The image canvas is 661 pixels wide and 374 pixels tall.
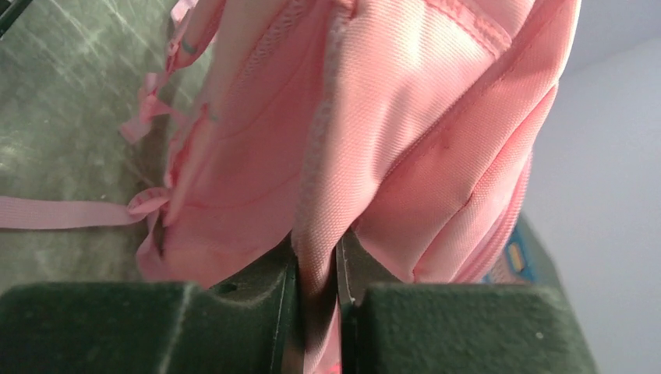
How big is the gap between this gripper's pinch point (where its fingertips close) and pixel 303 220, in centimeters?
4.3

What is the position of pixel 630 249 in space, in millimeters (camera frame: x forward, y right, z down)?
(533, 469, 102)

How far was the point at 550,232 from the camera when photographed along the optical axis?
0.611 metres

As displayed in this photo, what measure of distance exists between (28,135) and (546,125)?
0.823 metres

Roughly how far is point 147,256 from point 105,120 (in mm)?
148

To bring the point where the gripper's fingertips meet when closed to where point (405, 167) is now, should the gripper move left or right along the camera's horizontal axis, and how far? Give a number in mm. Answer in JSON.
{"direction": "right", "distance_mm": 34}

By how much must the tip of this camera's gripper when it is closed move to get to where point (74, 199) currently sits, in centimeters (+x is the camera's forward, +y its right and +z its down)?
(14.6, -22.5, -0.7)

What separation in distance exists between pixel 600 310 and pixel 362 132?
616 mm

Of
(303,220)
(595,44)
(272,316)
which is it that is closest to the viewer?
(272,316)

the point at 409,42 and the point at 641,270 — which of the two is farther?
the point at 641,270

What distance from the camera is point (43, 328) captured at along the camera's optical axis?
31 mm

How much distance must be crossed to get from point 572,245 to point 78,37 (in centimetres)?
76.1

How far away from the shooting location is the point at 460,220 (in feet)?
0.465

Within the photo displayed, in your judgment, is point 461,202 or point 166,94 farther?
point 166,94

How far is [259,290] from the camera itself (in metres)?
0.074

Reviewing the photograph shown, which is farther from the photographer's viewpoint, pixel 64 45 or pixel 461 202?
pixel 64 45

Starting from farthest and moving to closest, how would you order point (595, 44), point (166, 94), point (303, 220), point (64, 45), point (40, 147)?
point (595, 44), point (166, 94), point (64, 45), point (40, 147), point (303, 220)

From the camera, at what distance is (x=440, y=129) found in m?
0.135

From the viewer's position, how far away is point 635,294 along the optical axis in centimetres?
50.6

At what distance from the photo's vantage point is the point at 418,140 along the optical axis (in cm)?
13.3

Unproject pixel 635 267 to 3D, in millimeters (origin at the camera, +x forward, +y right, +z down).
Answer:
(520, 465, 128)

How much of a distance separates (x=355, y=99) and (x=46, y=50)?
0.365m

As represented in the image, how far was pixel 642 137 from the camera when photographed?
1.948ft

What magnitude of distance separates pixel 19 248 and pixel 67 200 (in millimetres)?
50

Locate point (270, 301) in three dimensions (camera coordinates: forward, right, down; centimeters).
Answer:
(6.6, -1.3, 2.3)

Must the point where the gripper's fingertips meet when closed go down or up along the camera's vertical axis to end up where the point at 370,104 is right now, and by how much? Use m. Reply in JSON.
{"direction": "up", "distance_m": 0.044}

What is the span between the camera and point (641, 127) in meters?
0.601
